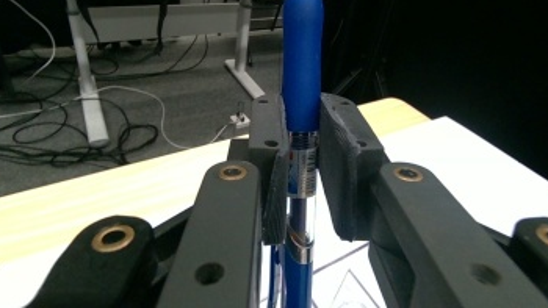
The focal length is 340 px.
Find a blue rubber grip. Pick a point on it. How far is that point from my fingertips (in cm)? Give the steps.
Where the fingertips would meet: at (306, 143), depth ~ 11.4 cm
Blue rubber grip: at (302, 7), depth ~ 9.8 cm
Ahead = object depth - fingertip depth = 9.8 - 11.4 = -1.6 cm
Right of the fingertips ~ -0.2 cm
Down from the fingertips ~ -4.0 cm
Straight-line distance = sqrt(ahead**2 + right**2 + down**2) = sqrt((-1.6)**2 + (-0.2)**2 + (-4.0)**2) = 4.3 cm
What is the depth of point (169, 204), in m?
0.35
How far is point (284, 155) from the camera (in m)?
0.08
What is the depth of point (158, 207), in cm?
34.9
